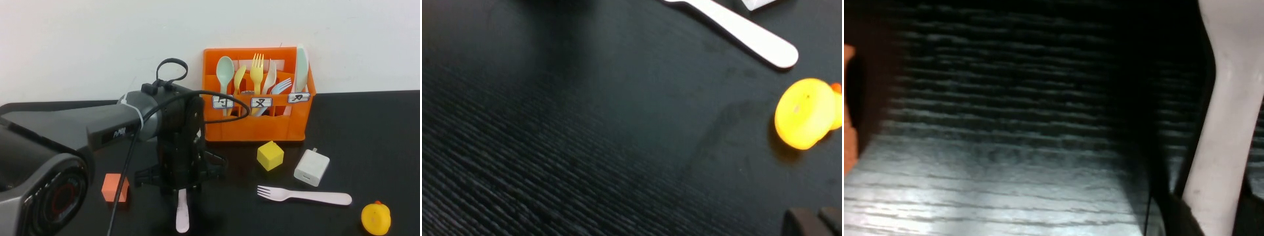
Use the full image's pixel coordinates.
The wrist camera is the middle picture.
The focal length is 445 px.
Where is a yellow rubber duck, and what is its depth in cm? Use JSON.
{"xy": [808, 113], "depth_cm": 30.2}
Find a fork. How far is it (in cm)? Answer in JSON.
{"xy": [712, 9], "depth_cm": 37.2}
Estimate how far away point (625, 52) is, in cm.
36.3
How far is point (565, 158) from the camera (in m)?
0.329
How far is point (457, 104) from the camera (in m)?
0.349
